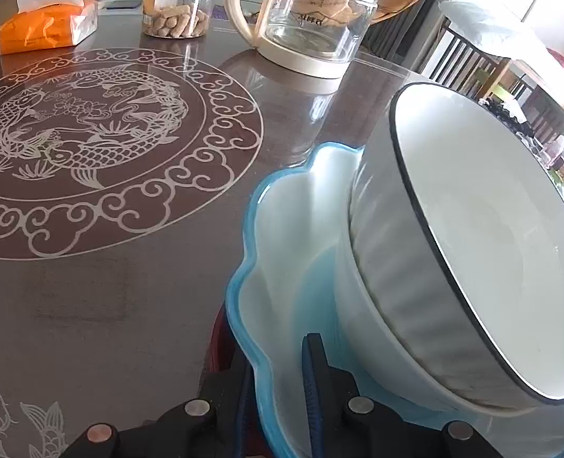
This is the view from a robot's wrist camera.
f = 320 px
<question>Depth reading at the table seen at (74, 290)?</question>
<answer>around 0.157 metres</answer>
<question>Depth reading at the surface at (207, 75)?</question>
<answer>around 0.343 metres</answer>
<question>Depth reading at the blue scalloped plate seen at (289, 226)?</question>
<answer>around 0.123 metres</answer>
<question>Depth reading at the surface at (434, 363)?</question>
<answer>around 0.068 metres</answer>
